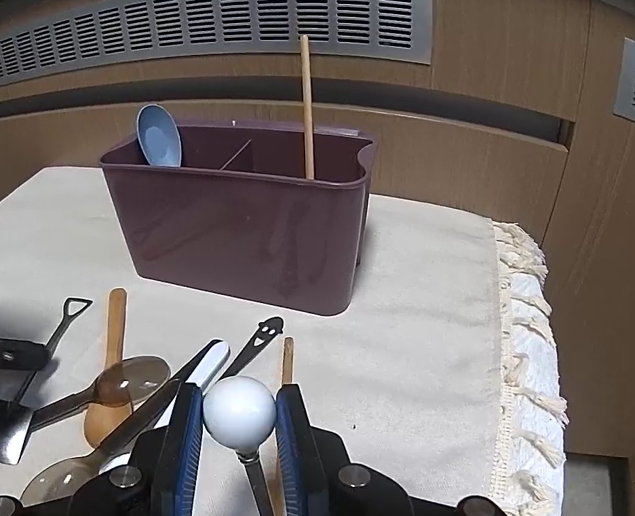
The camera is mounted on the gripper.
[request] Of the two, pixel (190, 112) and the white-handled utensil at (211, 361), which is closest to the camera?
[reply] The white-handled utensil at (211, 361) is in front.
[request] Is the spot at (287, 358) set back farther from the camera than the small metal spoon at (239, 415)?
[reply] Yes.
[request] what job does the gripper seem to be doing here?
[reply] sorting utensils into a bin
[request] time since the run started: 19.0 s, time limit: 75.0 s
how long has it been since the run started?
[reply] 19.0 s
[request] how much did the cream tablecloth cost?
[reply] i can't tell what the tablecloth cost just from a photo.
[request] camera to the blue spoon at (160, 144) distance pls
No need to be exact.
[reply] The depth is 304 millimetres.
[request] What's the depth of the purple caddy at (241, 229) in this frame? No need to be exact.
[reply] The depth is 263 millimetres.
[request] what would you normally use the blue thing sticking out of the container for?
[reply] it's a spoon, so it's normally for scooping, stirring or eating food.
